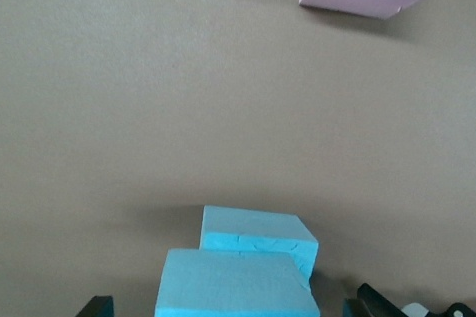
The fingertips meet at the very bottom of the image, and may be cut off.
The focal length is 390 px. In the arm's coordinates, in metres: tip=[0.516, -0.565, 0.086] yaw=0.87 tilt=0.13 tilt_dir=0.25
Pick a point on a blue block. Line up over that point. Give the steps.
Blue block: at (229, 228)
Spot straight below the gripper: (229, 306)
Offset right in the picture ≈ 0.003 m
Offset up in the picture ≈ 0.022 m
Picture right, in the arm's axes = (cos(yaw), sin(yaw)) = (cos(0.87), sin(0.87)) = (0.645, 0.764)
Picture up, in the arm's axes = (-sin(yaw), cos(yaw)) = (-0.764, 0.645)
Move = offset right × picture right + offset up × picture up = 0.003 × (0.645, 0.764) + 0.022 × (-0.764, 0.645) = (-0.015, 0.016) m
Target = tip + move = (0.516, -0.565) + (-0.015, 0.016) = (0.501, -0.549) m
Distance to move = √((-0.015)² + 0.016²) = 0.022 m
Lined up already (within 0.02 m)? 0.022 ≥ 0.02, so no
